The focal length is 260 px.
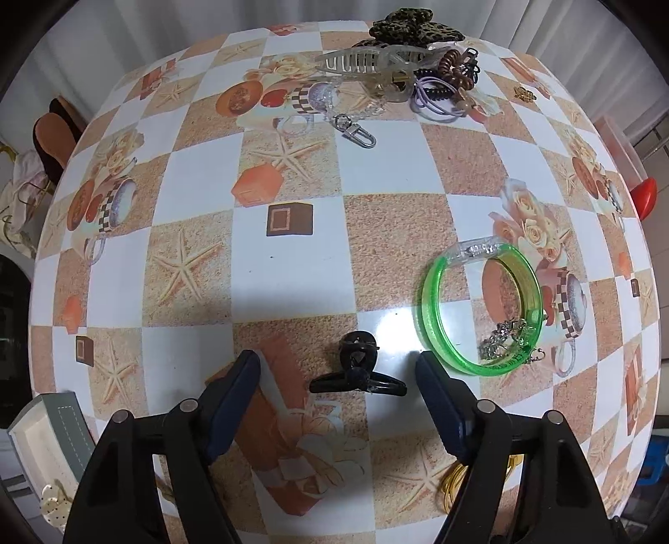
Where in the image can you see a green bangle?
[481,306]

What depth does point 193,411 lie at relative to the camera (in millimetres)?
66

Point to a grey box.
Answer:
(46, 440)

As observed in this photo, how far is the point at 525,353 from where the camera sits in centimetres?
10.9

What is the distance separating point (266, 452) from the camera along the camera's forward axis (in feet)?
0.362

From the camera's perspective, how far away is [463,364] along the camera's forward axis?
109mm

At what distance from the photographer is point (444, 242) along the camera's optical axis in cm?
13.7

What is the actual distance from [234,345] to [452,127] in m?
0.212

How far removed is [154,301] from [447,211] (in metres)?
0.184

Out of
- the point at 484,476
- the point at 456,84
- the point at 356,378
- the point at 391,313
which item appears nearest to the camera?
the point at 484,476

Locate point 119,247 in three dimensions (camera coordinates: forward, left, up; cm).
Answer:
(13.2, 15.3, 2.7)

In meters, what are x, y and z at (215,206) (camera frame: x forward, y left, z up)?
(0.139, 0.074, 0.048)

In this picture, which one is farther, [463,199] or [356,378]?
[463,199]

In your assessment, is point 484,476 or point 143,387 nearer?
point 484,476

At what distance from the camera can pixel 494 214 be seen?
0.467ft

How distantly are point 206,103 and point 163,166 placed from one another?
0.244ft

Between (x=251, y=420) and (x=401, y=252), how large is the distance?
118 millimetres

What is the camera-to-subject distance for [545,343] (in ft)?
0.408

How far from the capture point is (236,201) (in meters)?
0.140
